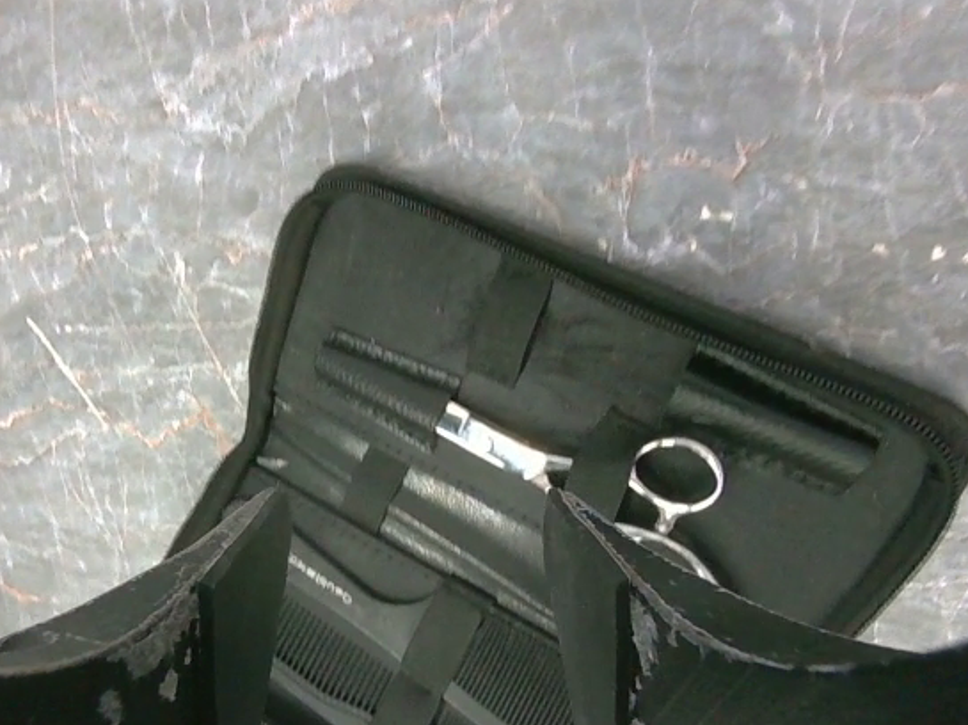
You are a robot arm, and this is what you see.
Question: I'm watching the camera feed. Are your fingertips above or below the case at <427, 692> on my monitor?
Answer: above

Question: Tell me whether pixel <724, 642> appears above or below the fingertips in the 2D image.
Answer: below

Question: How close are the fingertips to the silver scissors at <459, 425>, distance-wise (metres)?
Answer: 0.091

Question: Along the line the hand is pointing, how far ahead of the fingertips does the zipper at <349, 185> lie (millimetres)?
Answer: 130

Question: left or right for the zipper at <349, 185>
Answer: left

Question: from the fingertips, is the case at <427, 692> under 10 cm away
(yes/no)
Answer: no

